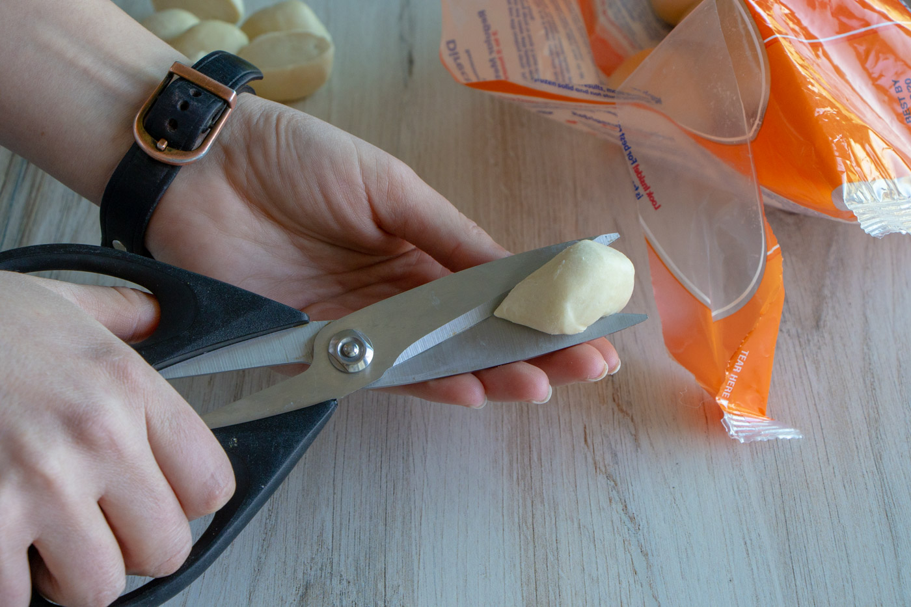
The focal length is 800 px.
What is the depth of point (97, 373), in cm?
18.8
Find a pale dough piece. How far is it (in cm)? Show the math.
Position in the image: (572, 290)
Opposite edges: (496, 315), (630, 266)
Apparent size = √((630 - 496)² + (315 - 266)²) = 143 px
True size ≈ 4.2 cm
Distance from the camera = focal length · true size / apparent size = 800 · 4.2 / 143 = 23.5 cm
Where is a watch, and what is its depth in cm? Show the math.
Position in the image: (170, 142)
Opposite edges: (102, 244), (230, 53)
Apparent size = √((230 - 102)² + (244 - 53)²) = 230 px
True size ≈ 7.5 cm
Distance from the camera = focal length · true size / apparent size = 800 · 7.5 / 230 = 26.1 cm
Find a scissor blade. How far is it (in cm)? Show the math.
Position in the image: (393, 333)
Opposite edges: (211, 424), (615, 234)
Apparent size = √((615 - 211)² + (424 - 234)²) = 446 px
True size ≈ 12.8 cm
Distance from the camera = focal length · true size / apparent size = 800 · 12.8 / 446 = 23.0 cm
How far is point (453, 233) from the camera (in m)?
0.263
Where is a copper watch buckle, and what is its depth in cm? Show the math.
Position in the image: (162, 144)
Opposite edges: (151, 156), (214, 80)
Apparent size = √((214 - 151)² + (156 - 80)²) = 99 px
True size ≈ 3.2 cm
Distance from the camera = focal length · true size / apparent size = 800 · 3.2 / 99 = 25.9 cm
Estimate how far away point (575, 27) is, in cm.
31.8
